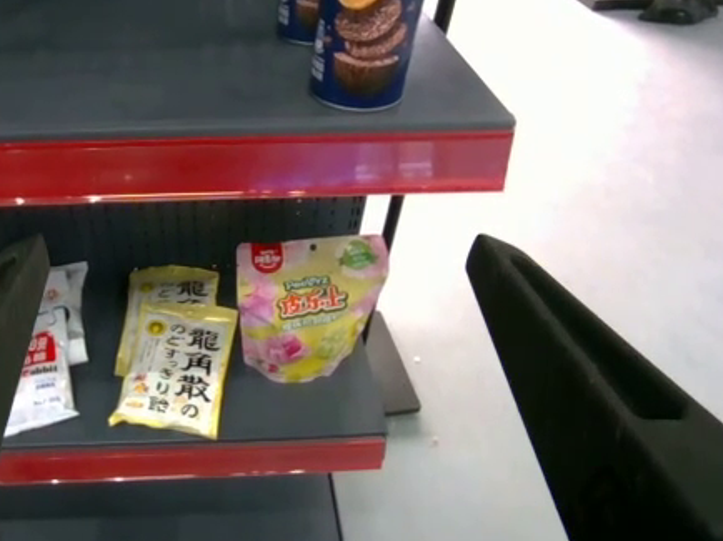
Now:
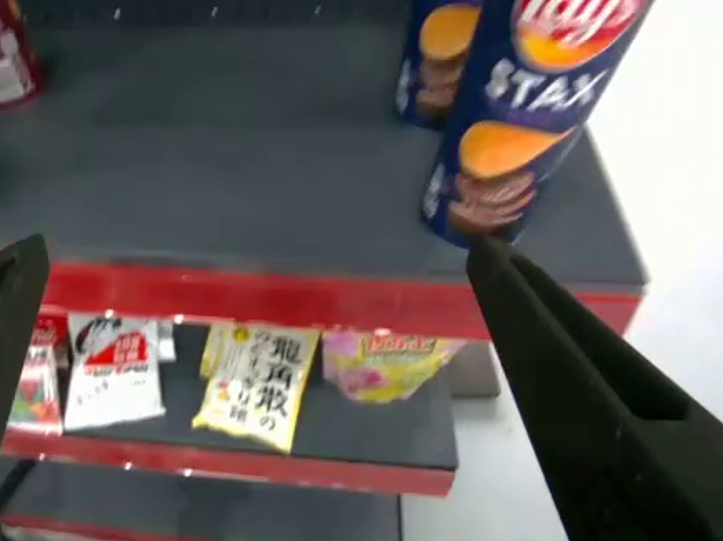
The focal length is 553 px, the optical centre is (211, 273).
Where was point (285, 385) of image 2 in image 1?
[205, 372]
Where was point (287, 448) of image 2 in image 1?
[213, 434]
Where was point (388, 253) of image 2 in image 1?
[286, 115]
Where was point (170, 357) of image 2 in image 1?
[82, 358]
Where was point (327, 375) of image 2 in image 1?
[247, 357]
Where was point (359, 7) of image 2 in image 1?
out of view
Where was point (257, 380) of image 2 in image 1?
[175, 369]
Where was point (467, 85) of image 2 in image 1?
out of view
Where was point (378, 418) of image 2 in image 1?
[303, 395]
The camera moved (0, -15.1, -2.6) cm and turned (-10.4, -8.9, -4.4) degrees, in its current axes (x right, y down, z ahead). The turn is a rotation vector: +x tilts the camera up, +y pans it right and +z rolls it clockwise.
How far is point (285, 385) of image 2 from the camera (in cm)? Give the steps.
Match in image 1: (205, 372)
Lens distortion: small
Without the rotation = (205, 372) rotated by (10.4, 8.9, 4.4) degrees = (287, 273)
Parallax in y = 273 - 385 = -112 px
Pixels from centre = 273 - 273 = 0 px
Depth = (focal length * move down - pixels from centre * move ahead) / parallax = (553 * (-15.1) - 0 * (-2.6)) / (-112) = (-8350.3 - 0) / (-112) = -8350.3 / (-112) = 74.6 cm
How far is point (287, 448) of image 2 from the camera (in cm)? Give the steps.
Match in image 1: (213, 434)
Lens distortion: small
Without the rotation = (213, 434) rotated by (10.4, 8.9, 4.4) degrees = (290, 334)
Parallax in y = 334 - 448 = -114 px
Pixels from centre = 334 - 273 = 61 px
Depth = (focal length * move down - pixels from centre * move ahead) / parallax = (553 * (-15.1) - 61 * (-2.6)) / (-114) = (-8350.3 - (-158.6)) / (-114) = -8191.7 / (-114) = 71.9 cm
